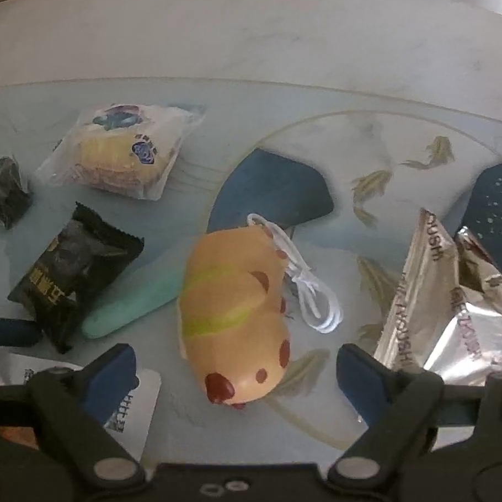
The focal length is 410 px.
In terms of distance to the camera, which is greater: the mint stick at <131, 306> or the crumpled foil bag at <457, 313>?
mint stick

Please give distance of the black snack packet at <76, 277> from the orange plush toy at <234, 313>. Answer in cm.
8.7

Would the orange plush toy at <234, 313> make it through a 10 cm-wide passage? Return a boolean.
true

Find which of the black snack packet at <76, 277> and the orange plush toy at <234, 313> lies farther from the camera.
black snack packet

real length of the orange plush toy at <234, 313>, in cm?
7.8

